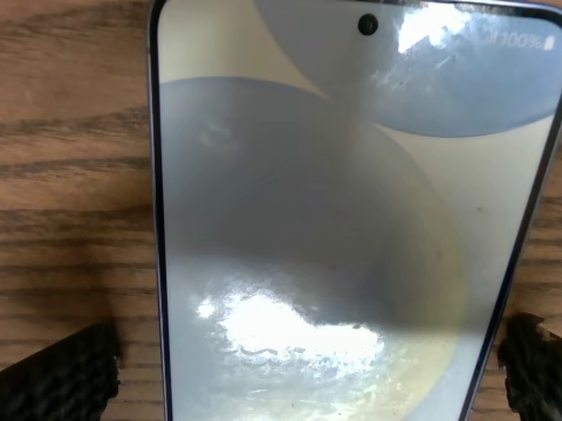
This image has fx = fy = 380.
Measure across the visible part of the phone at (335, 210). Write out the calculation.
Real size ≈ 8.1 cm
Endpoints: (155, 210), (534, 210)
Apparent size = 534 - 155 = 379 px
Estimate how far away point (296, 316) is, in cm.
8.8
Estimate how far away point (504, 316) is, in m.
0.092
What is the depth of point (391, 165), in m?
0.076
